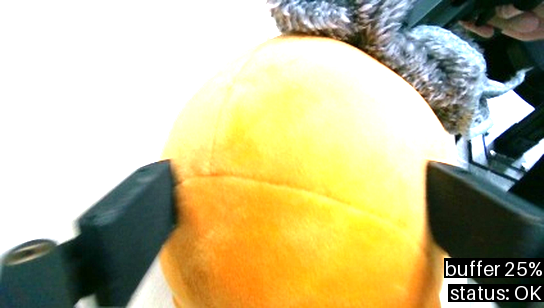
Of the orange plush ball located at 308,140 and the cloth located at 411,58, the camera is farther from the cloth.
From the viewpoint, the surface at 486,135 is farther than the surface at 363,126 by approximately 48 inches.
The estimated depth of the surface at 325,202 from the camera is 3 inches.
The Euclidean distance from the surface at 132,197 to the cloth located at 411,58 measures 4 inches.
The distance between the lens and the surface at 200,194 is 3 inches.
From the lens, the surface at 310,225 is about 3 inches away.
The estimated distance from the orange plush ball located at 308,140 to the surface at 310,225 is 1 inch.
